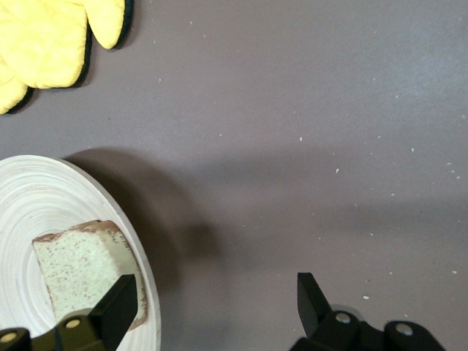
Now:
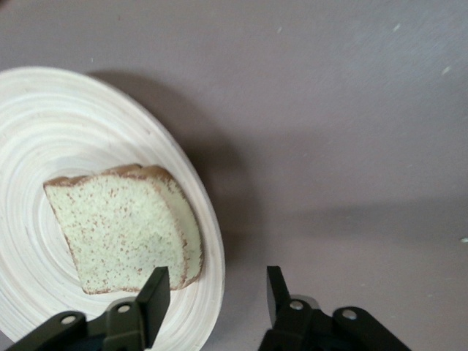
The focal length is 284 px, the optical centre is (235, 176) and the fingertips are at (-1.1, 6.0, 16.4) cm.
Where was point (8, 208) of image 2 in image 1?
[4, 262]
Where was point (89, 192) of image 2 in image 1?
[62, 246]
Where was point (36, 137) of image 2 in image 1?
[30, 204]
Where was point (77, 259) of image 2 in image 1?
[55, 307]
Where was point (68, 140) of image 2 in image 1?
[51, 206]
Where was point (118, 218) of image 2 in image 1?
[81, 267]
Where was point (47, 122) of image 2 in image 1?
[37, 193]
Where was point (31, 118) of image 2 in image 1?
[26, 190]
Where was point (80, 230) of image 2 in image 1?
[57, 280]
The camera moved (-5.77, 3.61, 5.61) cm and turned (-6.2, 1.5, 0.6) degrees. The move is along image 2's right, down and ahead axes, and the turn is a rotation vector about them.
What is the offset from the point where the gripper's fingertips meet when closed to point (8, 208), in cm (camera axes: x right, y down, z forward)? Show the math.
Same point in image 1: (4, 262)
Lens distortion: small
With the camera's turn undone = (4, 262) rotated by (6.2, -1.5, -0.6) degrees = (-1, 233)
Shift in y = 233 - 208 = 25 px
Pixels from centre = 233 - 176 = 57 px
Depth = (focal length * move down - pixels from centre * move ahead) / shift = (284 * 3.61 - 57 * 5.61) / 25 = (1025.24 - 319.77) / 25 = 705.47 / 25 = 28.2 cm
Right of the camera ~ -22.9 cm
Down from the camera ~ 3.3 cm
Offset = (right, down, depth) - fingertips = (-22.9, 3.3, 28.2) - (-1.1, 6.0, 16.4) = (-21.8, -2.7, 11.8) cm
Is that point where the fingertips would close? no
